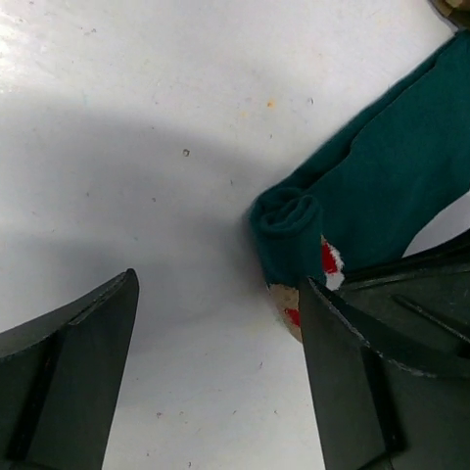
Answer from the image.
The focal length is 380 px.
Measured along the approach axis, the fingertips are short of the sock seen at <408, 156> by 8.6 cm.
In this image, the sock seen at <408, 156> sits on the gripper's right.
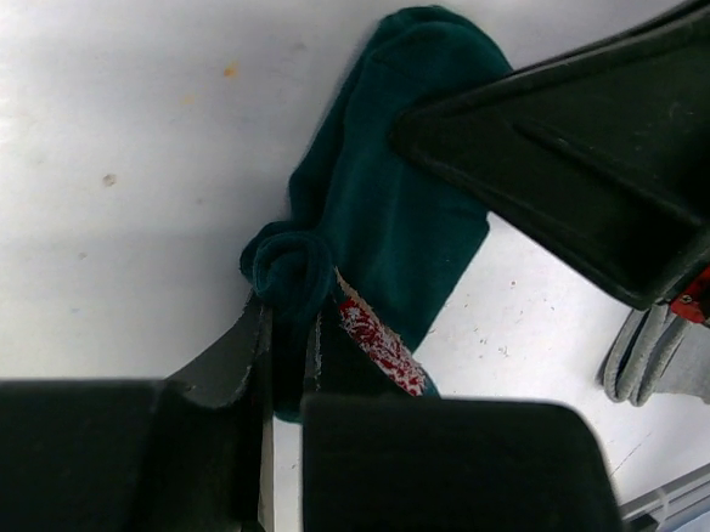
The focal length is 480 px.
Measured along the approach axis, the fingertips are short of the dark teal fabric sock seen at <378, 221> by 2.2 cm.
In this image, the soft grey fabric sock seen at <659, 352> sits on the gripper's right.
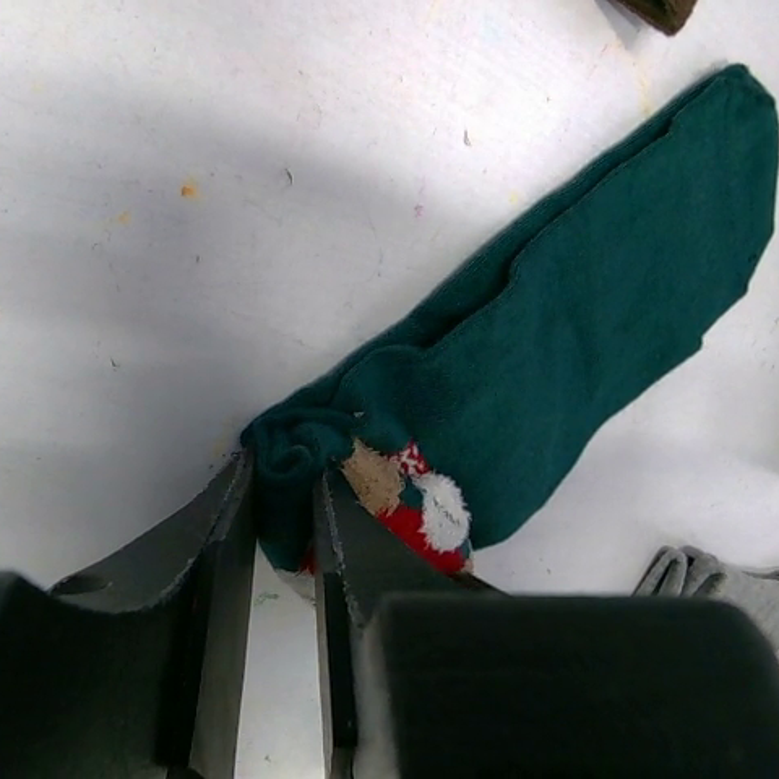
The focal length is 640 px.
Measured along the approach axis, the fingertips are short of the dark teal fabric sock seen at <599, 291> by 6.4 cm.
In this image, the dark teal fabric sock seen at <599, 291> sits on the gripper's right.
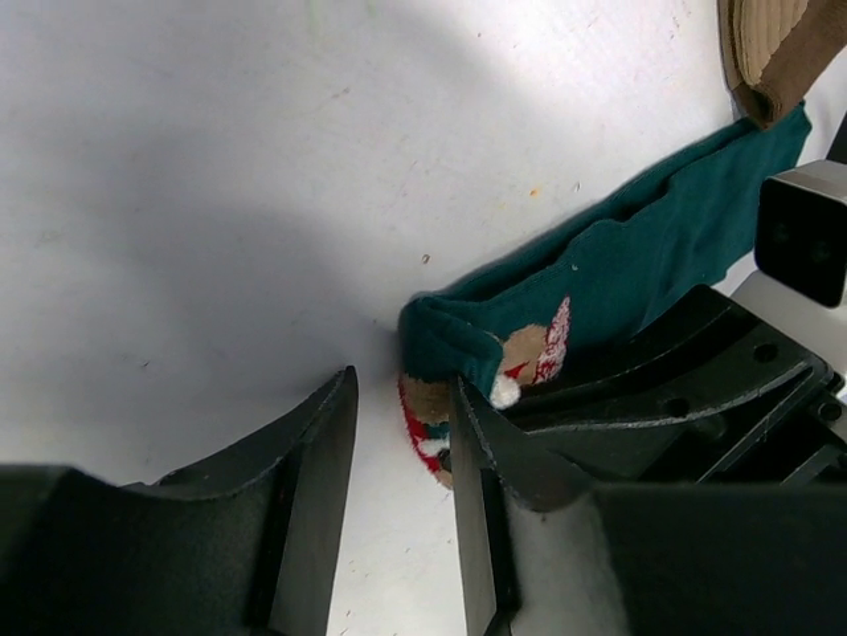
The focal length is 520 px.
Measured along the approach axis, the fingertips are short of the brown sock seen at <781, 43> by 12.2 cm.
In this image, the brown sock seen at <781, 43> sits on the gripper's right.
